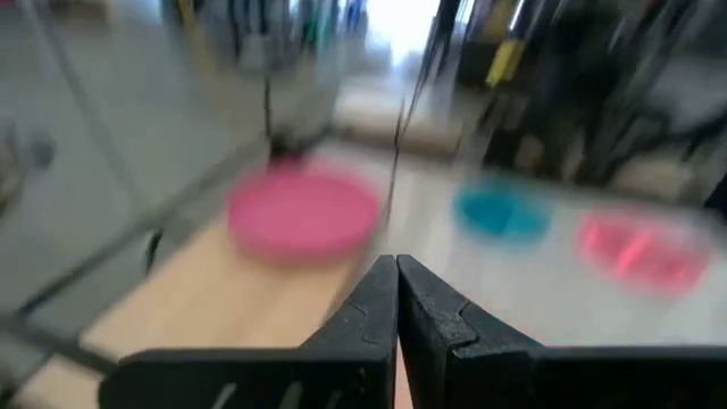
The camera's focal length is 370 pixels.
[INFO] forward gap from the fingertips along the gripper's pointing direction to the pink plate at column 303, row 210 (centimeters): 36.5
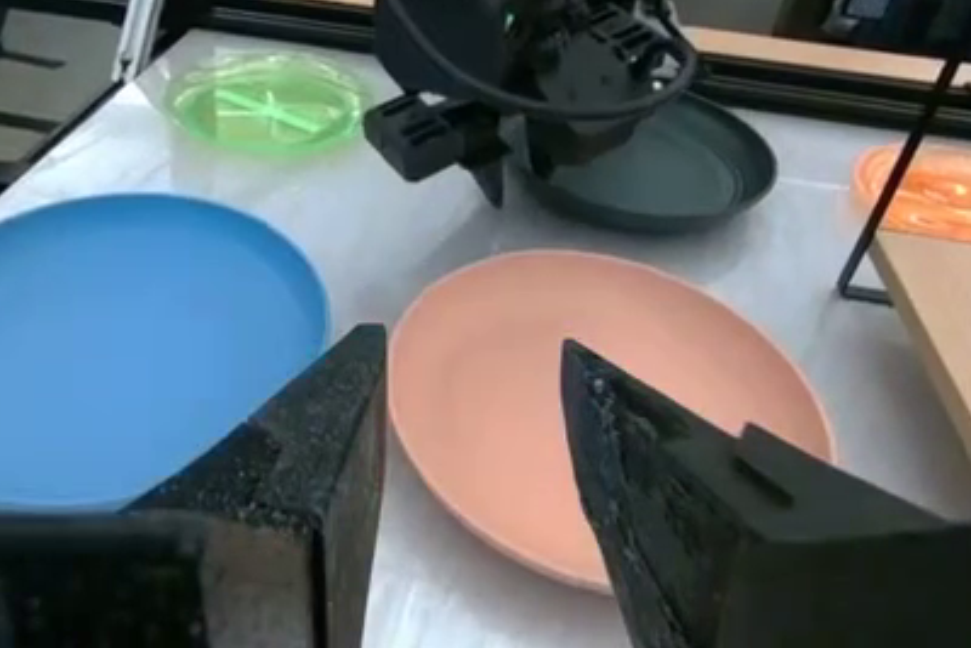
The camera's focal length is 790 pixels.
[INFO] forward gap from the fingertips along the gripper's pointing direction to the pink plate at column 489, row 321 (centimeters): 25.0
